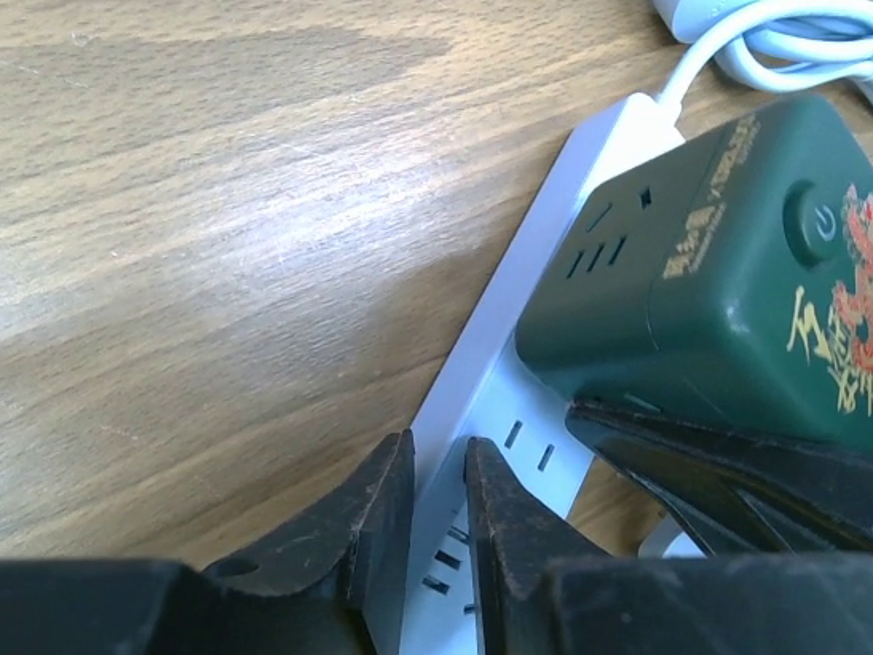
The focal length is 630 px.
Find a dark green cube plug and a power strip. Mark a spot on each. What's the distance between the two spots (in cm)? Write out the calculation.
Dark green cube plug: at (741, 281), depth ≈ 9.6 cm
Power strip: at (485, 395), depth ≈ 15.4 cm
Offset across the image ≈ 4.2 cm
Depth offset = 15.4 - 9.6 = 5.8 cm
Straight-line distance = √(offset across the image² + depth offset²) = √(4.2² + 5.8²) = 7.2 cm
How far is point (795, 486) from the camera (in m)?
0.103
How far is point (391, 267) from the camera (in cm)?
17.1
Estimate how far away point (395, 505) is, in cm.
11.8
